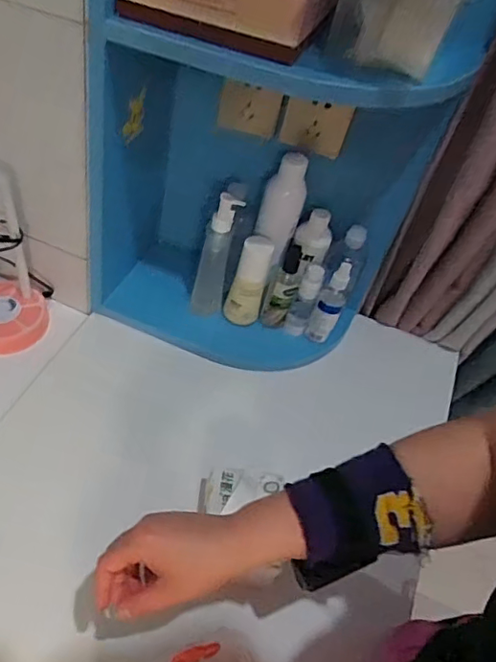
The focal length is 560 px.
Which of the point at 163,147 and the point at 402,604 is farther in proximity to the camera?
the point at 163,147

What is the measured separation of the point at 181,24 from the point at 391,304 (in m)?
0.523

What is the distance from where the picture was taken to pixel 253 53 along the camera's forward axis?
1.838ft

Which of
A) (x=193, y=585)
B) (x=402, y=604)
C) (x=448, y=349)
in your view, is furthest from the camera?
(x=448, y=349)

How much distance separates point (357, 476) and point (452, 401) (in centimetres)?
56.4

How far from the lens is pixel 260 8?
0.532 metres

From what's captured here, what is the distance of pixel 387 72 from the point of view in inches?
22.70

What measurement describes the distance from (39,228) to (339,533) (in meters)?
0.567

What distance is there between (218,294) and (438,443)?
459 millimetres

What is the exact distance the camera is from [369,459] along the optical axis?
0.475m

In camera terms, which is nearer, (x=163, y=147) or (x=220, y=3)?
(x=220, y=3)

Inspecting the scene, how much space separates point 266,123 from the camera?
77.2cm

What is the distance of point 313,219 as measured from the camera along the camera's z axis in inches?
31.48

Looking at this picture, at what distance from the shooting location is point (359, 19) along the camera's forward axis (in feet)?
1.828

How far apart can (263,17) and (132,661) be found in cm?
63.2

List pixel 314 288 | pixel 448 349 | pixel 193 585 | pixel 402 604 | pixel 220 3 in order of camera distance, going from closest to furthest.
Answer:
pixel 193 585 → pixel 220 3 → pixel 402 604 → pixel 314 288 → pixel 448 349

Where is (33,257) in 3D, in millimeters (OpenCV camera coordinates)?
(-321, -108, 797)

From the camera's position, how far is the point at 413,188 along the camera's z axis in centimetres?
77.4

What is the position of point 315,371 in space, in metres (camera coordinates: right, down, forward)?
(0.105, 0.072, 0.962)

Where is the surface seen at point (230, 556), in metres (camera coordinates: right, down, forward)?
(-0.016, 0.183, 0.437)

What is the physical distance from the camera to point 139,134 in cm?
75.2

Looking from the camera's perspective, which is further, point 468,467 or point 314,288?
point 314,288

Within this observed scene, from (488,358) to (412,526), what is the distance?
55.1 cm
